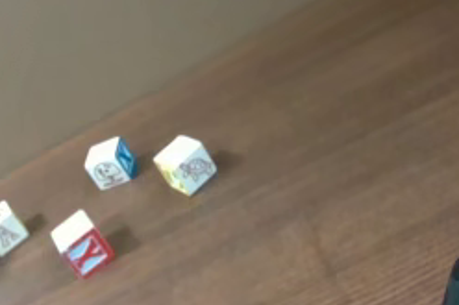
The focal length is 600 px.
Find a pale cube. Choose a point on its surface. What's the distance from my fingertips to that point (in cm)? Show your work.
Where the fingertips would meet: at (152, 287), depth ≈ 9.5 cm
Pale cube: at (111, 167), depth ≈ 51.2 cm
Ahead = object depth - fingertip depth = 51.2 - 9.5 = 41.7 cm
Right of the fingertips ≈ -3.5 cm
Down from the fingertips ≈ 5.1 cm
Distance = √(ahead² + right² + down²) = √(41.7² + (-3.5)² + 5.1²) = 42.2 cm
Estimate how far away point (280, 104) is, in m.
0.499
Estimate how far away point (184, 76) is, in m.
0.642
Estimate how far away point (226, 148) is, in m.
0.483
